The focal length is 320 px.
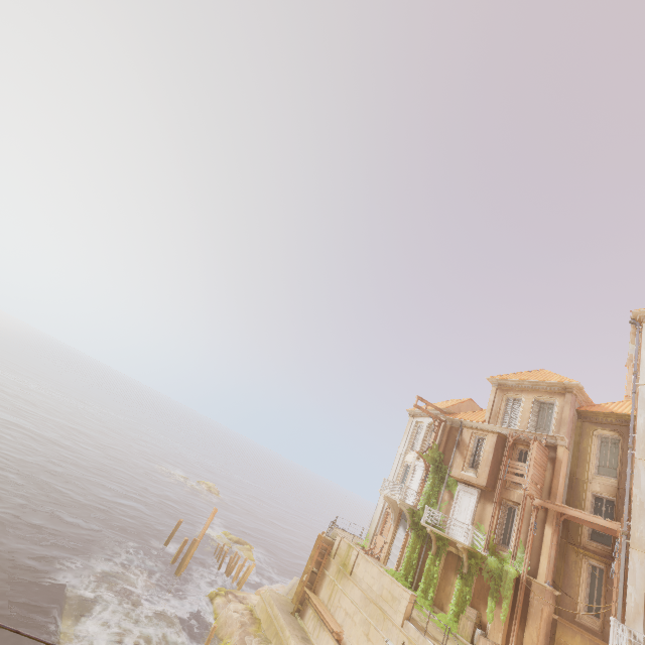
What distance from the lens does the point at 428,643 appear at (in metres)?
15.1

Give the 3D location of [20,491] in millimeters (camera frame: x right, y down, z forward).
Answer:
(-26703, 14934, 28531)

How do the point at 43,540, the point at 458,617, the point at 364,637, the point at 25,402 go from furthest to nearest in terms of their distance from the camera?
the point at 25,402, the point at 43,540, the point at 458,617, the point at 364,637

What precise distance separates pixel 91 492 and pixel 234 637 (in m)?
25.6

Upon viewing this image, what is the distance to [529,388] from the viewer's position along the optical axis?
2434 cm

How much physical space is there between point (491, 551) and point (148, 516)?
36164mm

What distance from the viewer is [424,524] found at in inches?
880

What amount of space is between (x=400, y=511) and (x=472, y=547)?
821 cm

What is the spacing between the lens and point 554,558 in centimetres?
1817

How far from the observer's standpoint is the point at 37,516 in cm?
2612

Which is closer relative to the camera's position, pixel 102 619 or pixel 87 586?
pixel 102 619

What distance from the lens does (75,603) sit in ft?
59.4

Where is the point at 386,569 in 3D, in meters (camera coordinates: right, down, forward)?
(4.58, 17.69, 23.06)

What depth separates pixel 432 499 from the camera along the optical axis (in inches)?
977

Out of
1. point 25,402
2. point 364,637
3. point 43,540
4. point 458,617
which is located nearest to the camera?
point 364,637

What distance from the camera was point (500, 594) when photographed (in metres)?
18.6

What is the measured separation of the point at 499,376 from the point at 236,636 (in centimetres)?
2584

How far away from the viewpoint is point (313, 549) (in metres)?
25.5

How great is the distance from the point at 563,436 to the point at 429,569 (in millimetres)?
12567

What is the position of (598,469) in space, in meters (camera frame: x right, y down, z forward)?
(17.61, 9.37, 20.61)

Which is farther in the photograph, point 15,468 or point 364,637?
point 15,468

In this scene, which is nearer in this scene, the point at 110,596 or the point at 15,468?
the point at 110,596

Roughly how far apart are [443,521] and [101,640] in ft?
70.2
